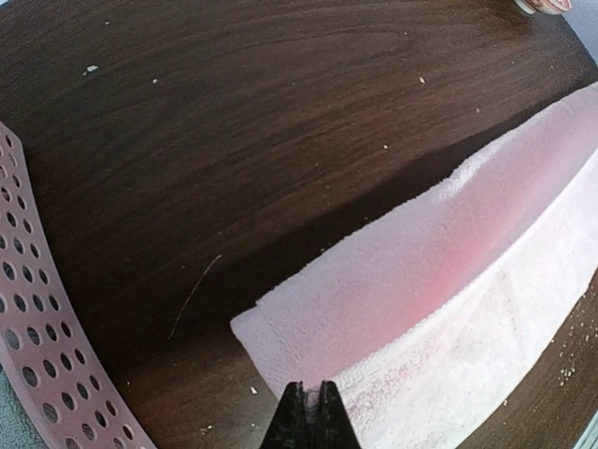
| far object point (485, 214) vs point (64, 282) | Point (485, 214) |
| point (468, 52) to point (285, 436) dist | 33 cm |
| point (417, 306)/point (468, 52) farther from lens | Point (468, 52) |
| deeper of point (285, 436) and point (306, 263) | Point (306, 263) |
